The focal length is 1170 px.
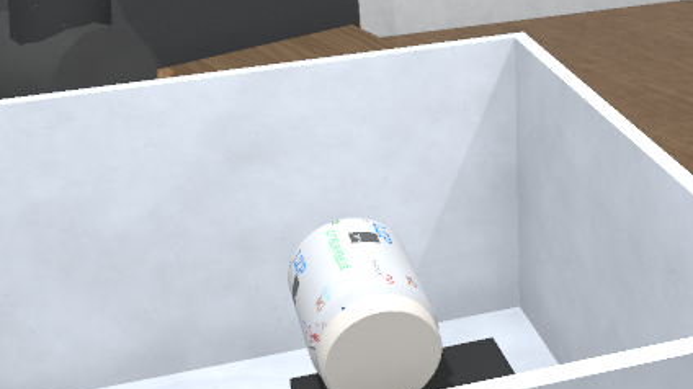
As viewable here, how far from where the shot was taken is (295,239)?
82.8 centimetres

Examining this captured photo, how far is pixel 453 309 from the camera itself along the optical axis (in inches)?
34.68

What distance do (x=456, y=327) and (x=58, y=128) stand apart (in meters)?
0.320

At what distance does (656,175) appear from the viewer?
0.603m

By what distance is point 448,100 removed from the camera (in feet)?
2.652

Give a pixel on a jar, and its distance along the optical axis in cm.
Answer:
[363,312], 63.7 cm

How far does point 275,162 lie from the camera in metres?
0.801

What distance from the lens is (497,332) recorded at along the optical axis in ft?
2.831

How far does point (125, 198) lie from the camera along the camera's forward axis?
79.0 centimetres

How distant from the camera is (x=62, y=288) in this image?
80.7cm

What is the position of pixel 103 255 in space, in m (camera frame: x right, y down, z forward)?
(-0.161, 0.040, 0.804)

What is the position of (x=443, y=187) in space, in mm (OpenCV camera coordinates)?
(70, -5, 836)

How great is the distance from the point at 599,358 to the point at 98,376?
1.583ft
